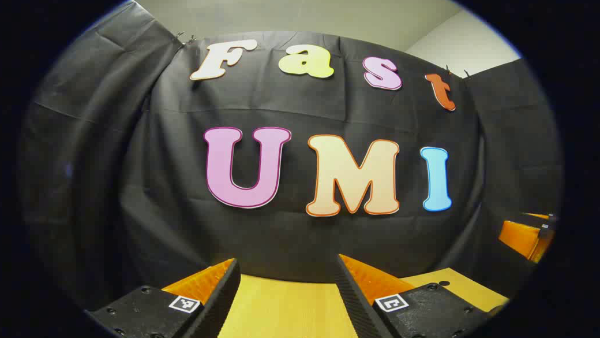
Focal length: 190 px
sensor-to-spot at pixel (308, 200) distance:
24in
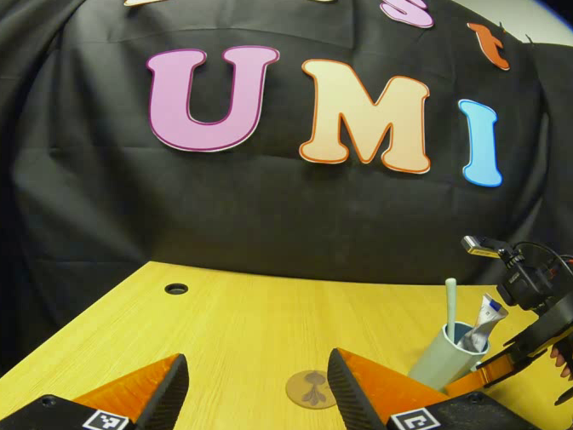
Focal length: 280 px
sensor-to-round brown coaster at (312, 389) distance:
12in
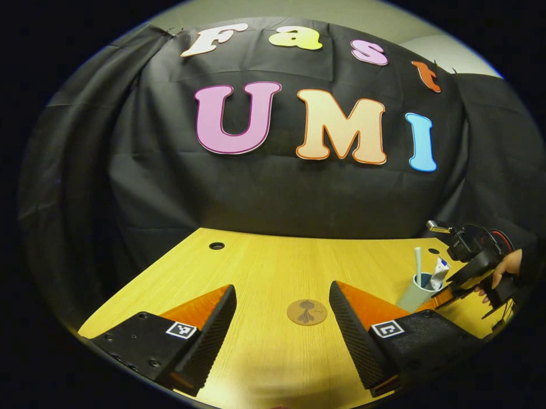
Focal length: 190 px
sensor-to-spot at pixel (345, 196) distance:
25in
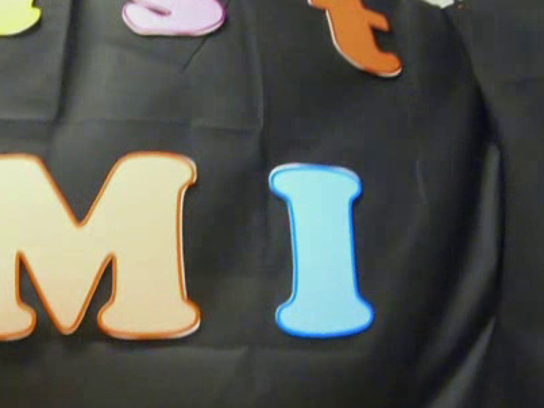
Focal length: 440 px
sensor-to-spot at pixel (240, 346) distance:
24in
